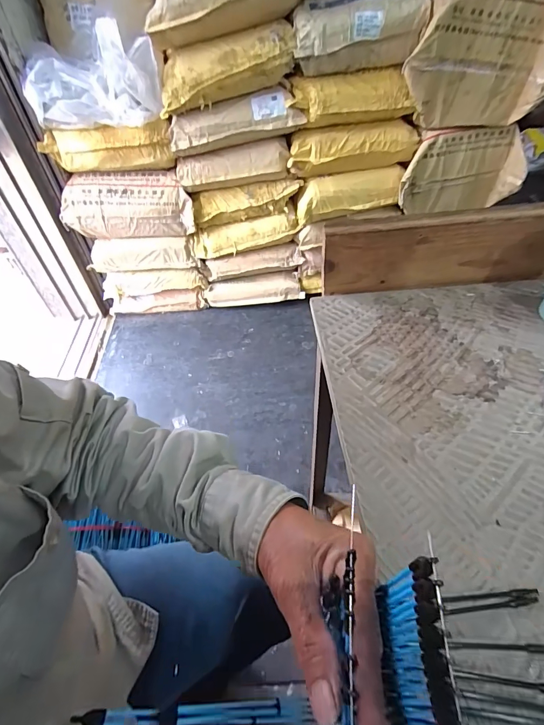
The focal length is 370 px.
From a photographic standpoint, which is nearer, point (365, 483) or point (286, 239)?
point (365, 483)

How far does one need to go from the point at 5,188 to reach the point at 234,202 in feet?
2.53

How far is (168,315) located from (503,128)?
1.36 metres

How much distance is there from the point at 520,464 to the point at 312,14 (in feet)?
3.98

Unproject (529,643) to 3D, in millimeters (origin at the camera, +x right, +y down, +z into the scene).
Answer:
(164, 179, 256)

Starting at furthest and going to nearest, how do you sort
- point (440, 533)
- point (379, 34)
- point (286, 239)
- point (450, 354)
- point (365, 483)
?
1. point (286, 239)
2. point (379, 34)
3. point (450, 354)
4. point (365, 483)
5. point (440, 533)

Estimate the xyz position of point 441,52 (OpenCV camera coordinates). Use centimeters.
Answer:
(46.5, -85.5, 98.8)

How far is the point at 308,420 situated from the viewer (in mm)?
1242

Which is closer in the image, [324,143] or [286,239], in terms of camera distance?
[324,143]

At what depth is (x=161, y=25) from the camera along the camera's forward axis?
3.028ft

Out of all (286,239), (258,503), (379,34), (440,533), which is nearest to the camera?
(258,503)

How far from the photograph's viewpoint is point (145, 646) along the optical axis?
0.42m

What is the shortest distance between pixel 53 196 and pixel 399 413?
1371 millimetres

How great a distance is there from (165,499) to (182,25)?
3.866 feet

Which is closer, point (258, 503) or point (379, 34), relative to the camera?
point (258, 503)

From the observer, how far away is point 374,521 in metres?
0.32

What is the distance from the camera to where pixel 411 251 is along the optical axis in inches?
17.41

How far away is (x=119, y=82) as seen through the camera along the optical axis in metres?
0.97

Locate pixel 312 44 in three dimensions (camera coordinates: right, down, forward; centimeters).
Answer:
(11.1, -87.9, 96.9)

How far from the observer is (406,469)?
33.5cm

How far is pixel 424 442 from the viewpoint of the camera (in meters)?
0.35

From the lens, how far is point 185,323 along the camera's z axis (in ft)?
5.11

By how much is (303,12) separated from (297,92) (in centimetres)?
18.5
